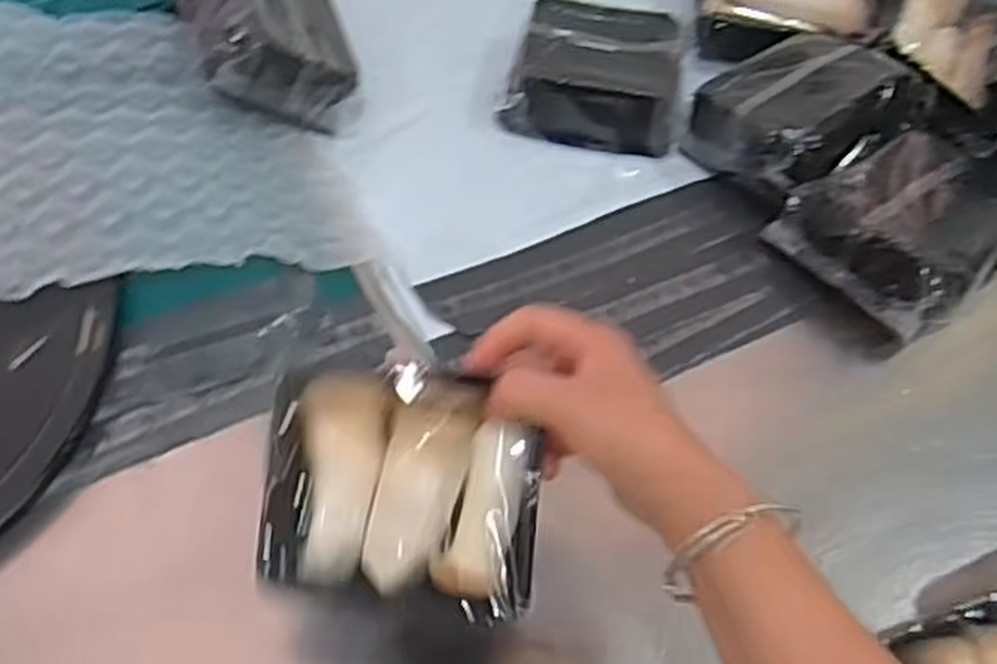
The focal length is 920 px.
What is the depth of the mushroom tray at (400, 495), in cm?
48.2
